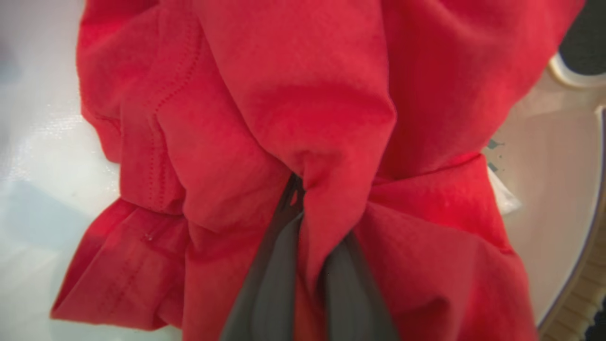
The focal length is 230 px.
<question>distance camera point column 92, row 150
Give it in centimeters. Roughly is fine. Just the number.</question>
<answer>12</answer>
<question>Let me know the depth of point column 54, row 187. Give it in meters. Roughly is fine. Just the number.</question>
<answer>0.11</answer>
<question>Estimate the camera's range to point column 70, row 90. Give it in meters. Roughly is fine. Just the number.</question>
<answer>0.10</answer>
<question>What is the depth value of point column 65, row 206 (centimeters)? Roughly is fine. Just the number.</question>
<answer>11</answer>
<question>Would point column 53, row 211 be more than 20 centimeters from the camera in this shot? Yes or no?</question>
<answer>No</answer>
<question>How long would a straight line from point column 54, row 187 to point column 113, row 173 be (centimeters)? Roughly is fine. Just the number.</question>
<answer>3</answer>
